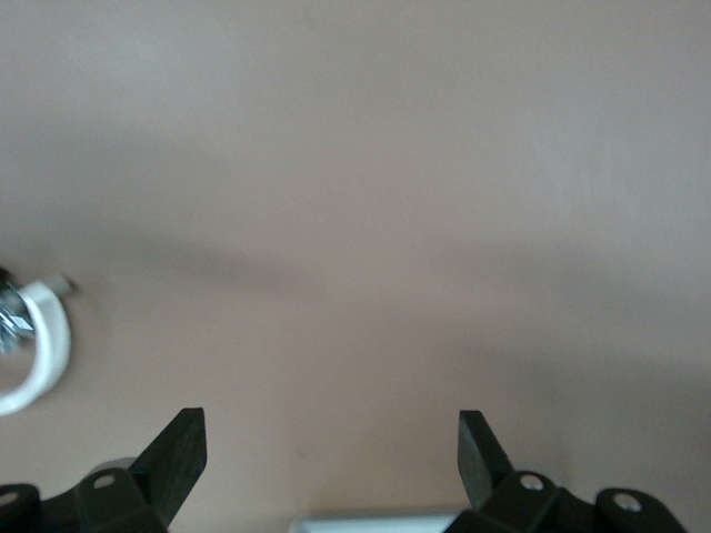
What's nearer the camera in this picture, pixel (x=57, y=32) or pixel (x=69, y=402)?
pixel (x=57, y=32)
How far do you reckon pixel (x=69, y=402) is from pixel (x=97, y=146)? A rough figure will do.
roughly 25 cm
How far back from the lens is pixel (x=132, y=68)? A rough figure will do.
roughly 34 cm
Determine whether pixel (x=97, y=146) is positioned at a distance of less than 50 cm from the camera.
yes
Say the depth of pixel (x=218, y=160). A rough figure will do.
roughly 35 cm
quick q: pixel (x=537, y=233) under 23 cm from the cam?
no
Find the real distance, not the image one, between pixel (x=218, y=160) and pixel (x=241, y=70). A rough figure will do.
roughly 7 cm
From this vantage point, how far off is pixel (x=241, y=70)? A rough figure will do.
roughly 33 cm
